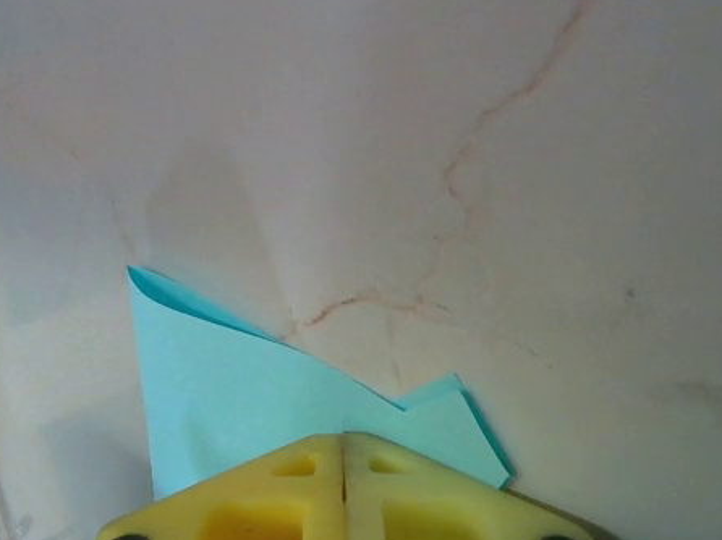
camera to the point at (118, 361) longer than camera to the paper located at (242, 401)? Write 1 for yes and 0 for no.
1
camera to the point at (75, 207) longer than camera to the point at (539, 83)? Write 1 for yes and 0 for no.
1
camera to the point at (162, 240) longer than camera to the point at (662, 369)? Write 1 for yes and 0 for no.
1
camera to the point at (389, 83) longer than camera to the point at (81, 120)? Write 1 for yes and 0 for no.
0
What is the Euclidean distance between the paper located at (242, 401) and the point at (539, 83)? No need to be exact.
3 inches
